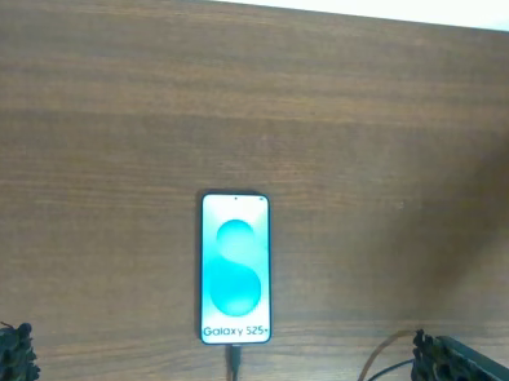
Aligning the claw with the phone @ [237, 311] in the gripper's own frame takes 0.4 cm to the right and 21.9 cm down.
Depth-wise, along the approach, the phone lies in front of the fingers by 27.6 cm.
